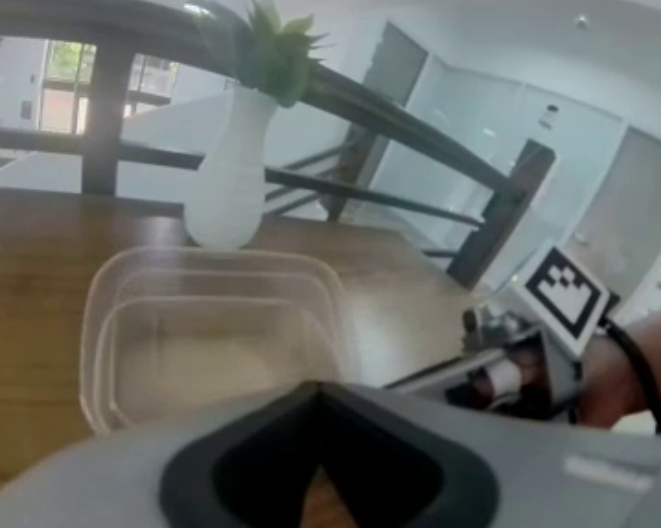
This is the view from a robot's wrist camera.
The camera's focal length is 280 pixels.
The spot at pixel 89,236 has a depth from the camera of 267 millimetres.
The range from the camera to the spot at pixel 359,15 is 2552 millimetres.
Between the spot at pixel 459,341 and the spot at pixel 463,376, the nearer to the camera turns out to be the spot at pixel 463,376.
